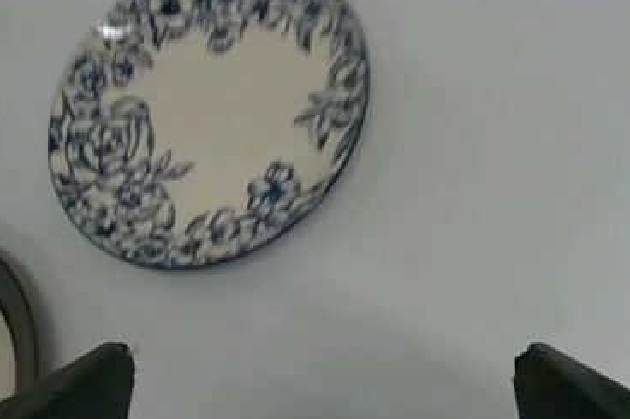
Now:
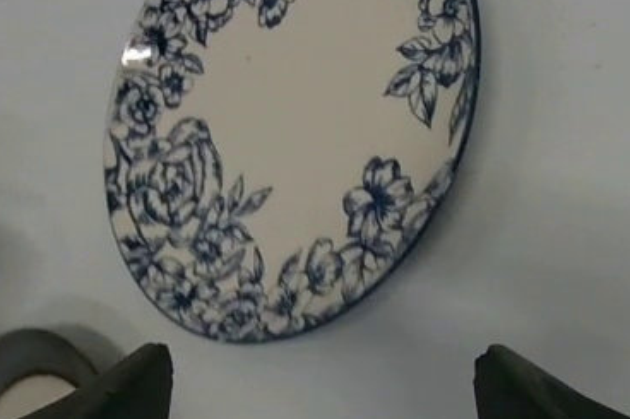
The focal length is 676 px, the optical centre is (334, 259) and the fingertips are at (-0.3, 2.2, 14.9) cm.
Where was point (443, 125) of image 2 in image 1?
[330, 152]
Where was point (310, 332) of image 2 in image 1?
[209, 267]
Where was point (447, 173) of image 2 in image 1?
[328, 182]
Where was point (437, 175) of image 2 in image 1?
[321, 181]
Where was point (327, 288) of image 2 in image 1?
[226, 240]
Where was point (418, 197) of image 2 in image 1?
[304, 193]
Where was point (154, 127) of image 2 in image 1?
[100, 96]
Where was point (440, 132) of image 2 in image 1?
[327, 156]
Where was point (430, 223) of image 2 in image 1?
[310, 211]
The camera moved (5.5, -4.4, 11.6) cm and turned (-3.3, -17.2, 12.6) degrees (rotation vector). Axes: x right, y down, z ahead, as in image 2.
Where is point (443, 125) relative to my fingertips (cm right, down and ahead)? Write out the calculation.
Match in image 1: (330, 152)
Lens distortion: small
Without the rotation = (330, 152) rotated by (3.3, 17.2, -12.6) degrees = (509, 87)
Shift in x = 509 - 443 = 66 px
Pixels from centre = 509 - 334 = 175 px
Depth = (focal length × move right - pixels from centre × move ahead) / shift = (676 × 5.5 - 175 × 11.6) / 66 = (3718 - 2030) / 66 = 1688 / 66 = 25.6 cm
Right of the camera = (x - centre x) × depth / focal length = (443 - 334) × 25.6 / 676 = 4.1 cm
Down from the camera = (y - centre y) × depth / focal length = (125 - 259) × 25.6 / 676 = -5.1 cm
From the fingertips = (right, down, depth) - fingertips = (4.1, -5.1, 25.6) - (-0.3, 2.2, 14.9) = (4.4, -7.3, 10.7) cm
Would the fingertips close on that exact spot? no
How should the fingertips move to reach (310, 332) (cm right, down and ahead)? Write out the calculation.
Match in image 1: (209, 267)
Lens distortion: small
Without the rotation = (209, 267) rotated by (3.3, 17.2, -12.6) degrees = (413, 233)
Shift in x = 413 - 310 = 103 px
Pixels from centre = 413 - 334 = 79 px
Depth = (focal length × move right - pixels from centre × move ahead) / shift = (676 × 5.5 - 79 × 11.6) / 103 = (3718 - 916.4) / 103 = 2801.6 / 103 = 27.2 cm
Right of the camera = (x - centre x) × depth / focal length = (310 - 334) × 27.2 / 676 = -1.0 cm
Down from the camera = (y - centre y) × depth / focal length = (332 - 259) × 27.2 / 676 = 2.9 cm
From the fingertips = (right, down, depth) - fingertips = (-1.0, 2.9, 27.2) - (-0.3, 2.2, 14.9) = (-0.7, 0.7, 12.3) cm
Would the fingertips close on that exact spot? no
